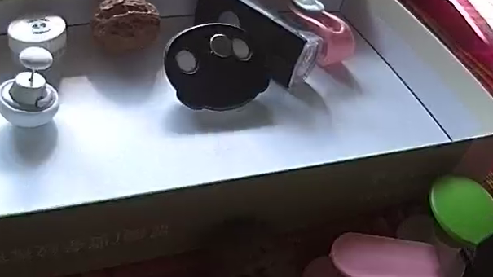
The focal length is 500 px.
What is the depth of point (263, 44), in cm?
22.3
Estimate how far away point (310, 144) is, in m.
0.213
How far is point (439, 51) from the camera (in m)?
0.225
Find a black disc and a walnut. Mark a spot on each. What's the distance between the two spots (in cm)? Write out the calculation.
Black disc: pixel (217, 68), depth ≈ 21.3 cm
Walnut: pixel (127, 19), depth ≈ 22.0 cm
Offset in the image plane ≈ 4.7 cm
Depth offset = 22.0 - 21.3 = 0.7 cm
Straight-line distance = sqrt(offset in the image plane^2 + depth offset^2) = sqrt(4.7^2 + 0.7^2) = 4.8 cm
